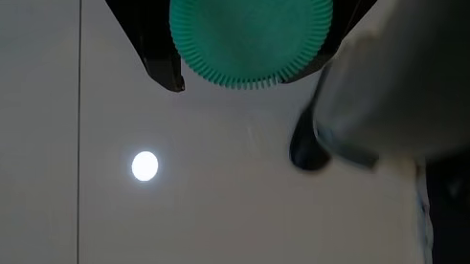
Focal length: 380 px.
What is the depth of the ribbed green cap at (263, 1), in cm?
7.0
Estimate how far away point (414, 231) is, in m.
0.53
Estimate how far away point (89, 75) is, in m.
0.61
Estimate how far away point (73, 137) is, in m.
0.61
